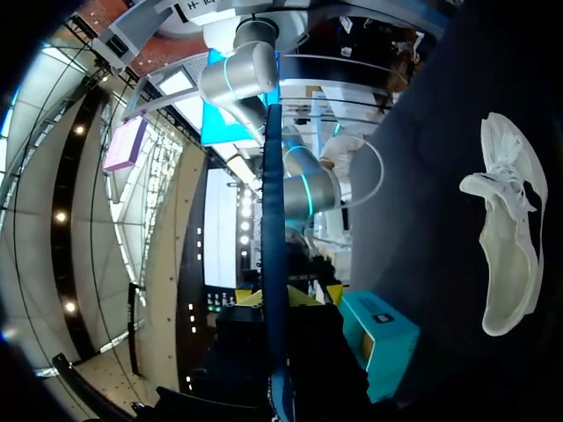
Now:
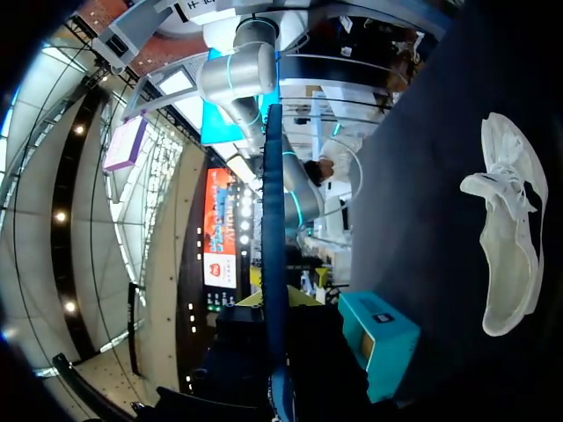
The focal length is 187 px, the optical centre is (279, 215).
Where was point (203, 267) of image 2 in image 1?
[203, 267]
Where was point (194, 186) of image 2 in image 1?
[195, 187]
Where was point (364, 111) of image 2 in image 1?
[364, 111]
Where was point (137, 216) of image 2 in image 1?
[137, 216]
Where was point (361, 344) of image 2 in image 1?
[362, 344]
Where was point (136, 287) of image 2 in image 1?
[136, 288]
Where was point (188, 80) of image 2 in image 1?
[188, 80]
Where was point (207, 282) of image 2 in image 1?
[207, 282]
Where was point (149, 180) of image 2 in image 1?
[150, 180]
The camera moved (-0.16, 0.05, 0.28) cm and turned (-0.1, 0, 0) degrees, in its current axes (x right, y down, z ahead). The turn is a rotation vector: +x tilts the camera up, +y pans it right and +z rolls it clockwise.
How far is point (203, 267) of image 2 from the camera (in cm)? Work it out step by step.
Match in image 1: (203, 267)
Lens distortion: too large to triangulate
Depth ≈ 619.1 cm
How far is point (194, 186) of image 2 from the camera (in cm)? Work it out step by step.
Match in image 1: (195, 187)
Lens distortion: too large to triangulate
Depth ≈ 590.6 cm
